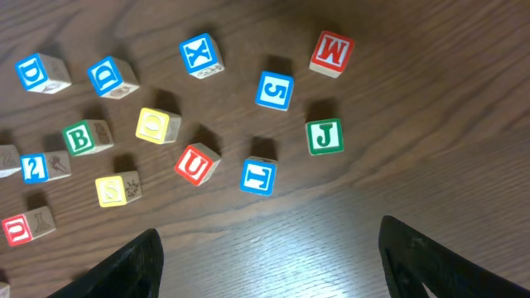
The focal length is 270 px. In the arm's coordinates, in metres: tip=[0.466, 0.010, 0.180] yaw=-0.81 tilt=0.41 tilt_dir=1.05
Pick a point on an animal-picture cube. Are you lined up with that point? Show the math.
Animal-picture cube: pixel (159, 122)
Going straight down, the gripper lands at: (285, 175)
Error right in the picture ≈ -0.119 m
Error up in the picture ≈ 0.053 m
Picture right, in the arm's axes = (cos(yaw), sin(yaw)) = (cos(-0.81), sin(-0.81)) = (0.689, -0.724)
Picture up, in the arm's axes = (-sin(yaw), cos(yaw)) = (0.724, 0.689)
Move = error right * picture right + error up * picture up = -0.119 * (0.689, -0.724) + 0.053 * (0.724, 0.689) = (-0.044, 0.123) m
New position = tip + move = (0.466, 0.010) + (-0.044, 0.123) = (0.422, 0.133) m
Distance to move = sqrt((-0.044)^2 + 0.123^2) = 0.131 m
Lined up (within 0.02 m)? 0.131 >= 0.02, so no
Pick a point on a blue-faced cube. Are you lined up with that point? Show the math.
Blue-faced cube: pixel (41, 69)
Going straight down, the gripper lands at: (285, 175)
Error right in the picture ≈ -0.245 m
Error up in the picture ≈ 0.106 m
Picture right, in the arm's axes = (cos(yaw), sin(yaw)) = (cos(-0.81), sin(-0.81)) = (0.689, -0.724)
Picture up, in the arm's axes = (-sin(yaw), cos(yaw)) = (0.724, 0.689)
Move = error right * picture right + error up * picture up = -0.245 * (0.689, -0.724) + 0.106 * (0.724, 0.689) = (-0.092, 0.250) m
New position = tip + move = (0.466, 0.010) + (-0.092, 0.250) = (0.374, 0.260) m
Distance to move = sqrt((-0.092)^2 + 0.250^2) = 0.266 m
Lined up (within 0.02 m)? 0.266 >= 0.02, so no
